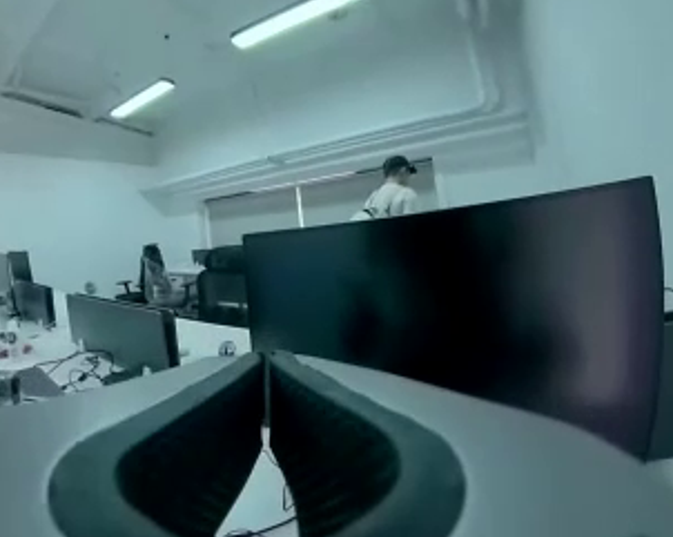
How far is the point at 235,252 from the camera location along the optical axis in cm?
203.9

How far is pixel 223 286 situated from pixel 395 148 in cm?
230.0

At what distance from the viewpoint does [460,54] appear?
269.5 cm

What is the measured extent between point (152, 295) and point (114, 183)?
75.59 inches

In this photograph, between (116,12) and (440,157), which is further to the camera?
(440,157)

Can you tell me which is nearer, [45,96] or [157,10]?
[157,10]

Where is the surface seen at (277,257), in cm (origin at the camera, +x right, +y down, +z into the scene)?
(-10.0, -1.7, 57.2)

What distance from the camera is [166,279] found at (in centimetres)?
361.9

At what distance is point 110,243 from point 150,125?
6.663 feet

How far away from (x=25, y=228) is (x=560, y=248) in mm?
4766

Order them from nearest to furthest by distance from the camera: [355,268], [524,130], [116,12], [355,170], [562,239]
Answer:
[562,239]
[355,268]
[116,12]
[524,130]
[355,170]

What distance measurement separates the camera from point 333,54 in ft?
10.259

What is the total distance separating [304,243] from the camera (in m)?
0.546

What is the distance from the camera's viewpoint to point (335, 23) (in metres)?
2.795

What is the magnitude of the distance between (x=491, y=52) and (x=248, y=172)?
9.899 ft

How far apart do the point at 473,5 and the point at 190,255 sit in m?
4.761

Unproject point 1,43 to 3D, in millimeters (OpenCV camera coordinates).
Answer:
(-3372, -2138, 1841)

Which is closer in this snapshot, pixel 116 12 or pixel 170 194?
pixel 116 12

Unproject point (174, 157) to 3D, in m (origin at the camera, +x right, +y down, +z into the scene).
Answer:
(-2.337, -1.570, 4.314)

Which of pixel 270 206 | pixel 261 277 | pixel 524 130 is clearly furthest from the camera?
pixel 270 206

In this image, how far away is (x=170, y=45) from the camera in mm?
2750

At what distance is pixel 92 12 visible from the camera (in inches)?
76.88

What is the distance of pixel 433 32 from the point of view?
272.7 cm
